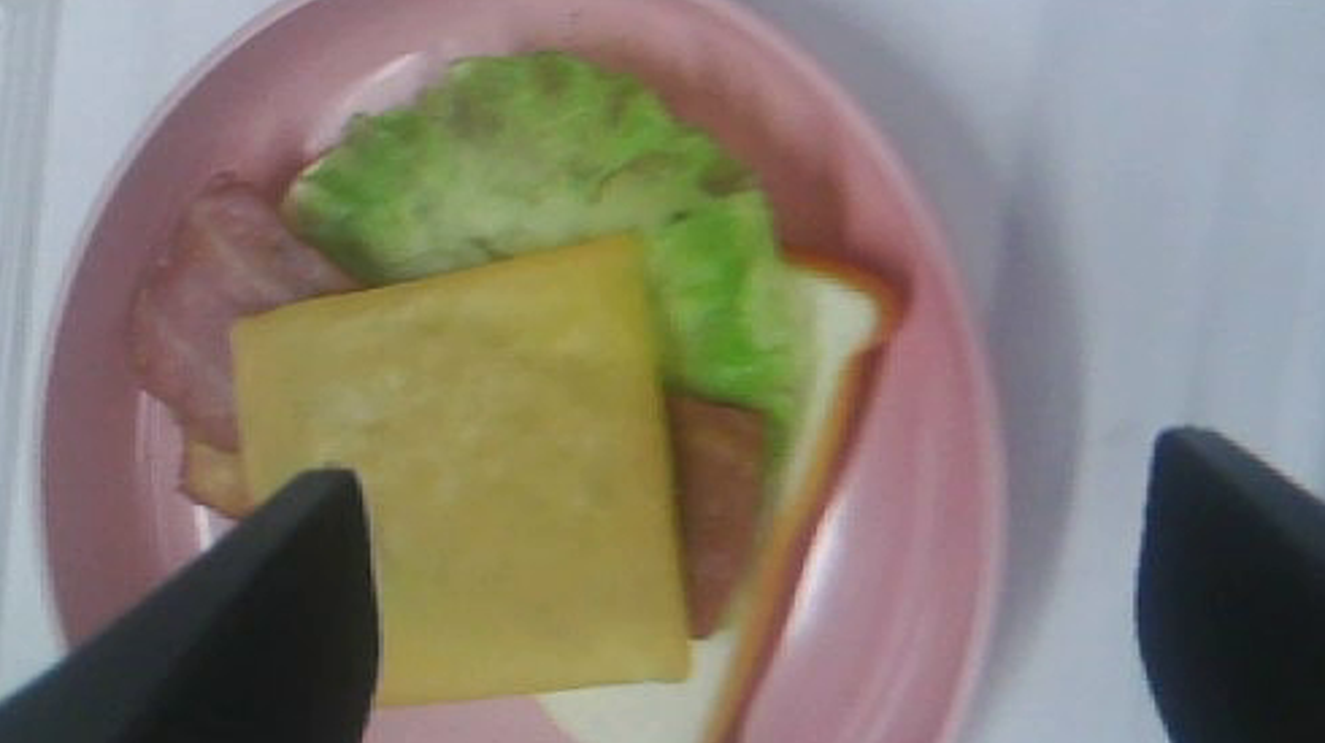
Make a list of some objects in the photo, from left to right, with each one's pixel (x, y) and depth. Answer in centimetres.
1. brown meat slice: [231, 255], 28.0 cm
2. yellow cheese slice: [501, 425], 25.4 cm
3. green lettuce leaf: [515, 155], 26.2 cm
4. brown meat slice: [720, 449], 24.3 cm

